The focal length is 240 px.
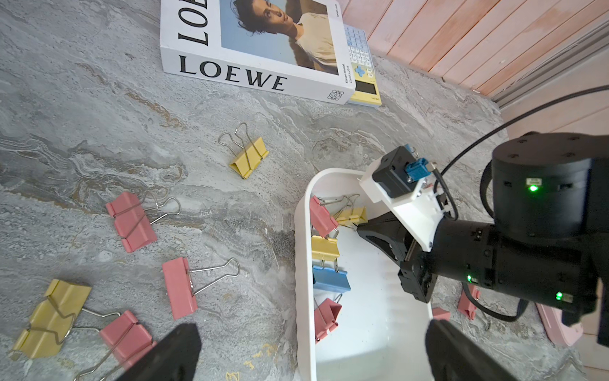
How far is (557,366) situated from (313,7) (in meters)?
0.757

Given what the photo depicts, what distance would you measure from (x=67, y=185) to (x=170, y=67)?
162mm

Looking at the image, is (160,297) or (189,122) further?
(189,122)

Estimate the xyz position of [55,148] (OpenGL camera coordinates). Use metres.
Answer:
(-0.242, 0.038, -0.245)

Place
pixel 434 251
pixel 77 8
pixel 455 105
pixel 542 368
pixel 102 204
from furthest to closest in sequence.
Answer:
pixel 455 105 → pixel 542 368 → pixel 77 8 → pixel 102 204 → pixel 434 251

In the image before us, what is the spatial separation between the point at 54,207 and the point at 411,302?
0.392 m

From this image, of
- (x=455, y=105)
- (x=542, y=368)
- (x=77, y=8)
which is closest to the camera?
(x=77, y=8)

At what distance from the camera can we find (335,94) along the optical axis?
38.4 cm

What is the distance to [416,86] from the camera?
1.701ft

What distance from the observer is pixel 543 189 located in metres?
0.147

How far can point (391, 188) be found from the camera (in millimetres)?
209

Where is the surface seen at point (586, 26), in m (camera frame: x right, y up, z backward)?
(0.619, 0.336, -0.512)

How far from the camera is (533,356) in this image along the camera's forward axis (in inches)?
16.72

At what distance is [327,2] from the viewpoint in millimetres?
410

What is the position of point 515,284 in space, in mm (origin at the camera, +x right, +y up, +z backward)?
(164, -68, -181)

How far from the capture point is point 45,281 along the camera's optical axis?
0.215m

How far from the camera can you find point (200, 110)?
314 millimetres

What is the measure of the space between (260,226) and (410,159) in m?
0.184

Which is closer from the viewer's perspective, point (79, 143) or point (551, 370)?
point (79, 143)

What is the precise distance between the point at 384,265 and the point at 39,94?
1.437 ft

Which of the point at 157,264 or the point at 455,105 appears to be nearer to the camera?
the point at 157,264

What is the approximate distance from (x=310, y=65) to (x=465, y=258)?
30.2 cm

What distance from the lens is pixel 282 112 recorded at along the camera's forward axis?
1.189 ft
